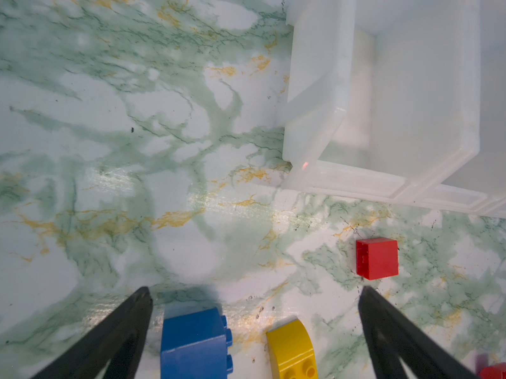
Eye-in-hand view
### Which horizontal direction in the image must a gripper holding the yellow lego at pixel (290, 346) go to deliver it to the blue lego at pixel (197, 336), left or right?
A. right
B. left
B

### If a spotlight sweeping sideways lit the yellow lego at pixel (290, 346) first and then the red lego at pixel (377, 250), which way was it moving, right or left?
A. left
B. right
B

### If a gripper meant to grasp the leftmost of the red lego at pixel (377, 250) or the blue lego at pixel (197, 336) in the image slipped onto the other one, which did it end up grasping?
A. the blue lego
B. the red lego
B

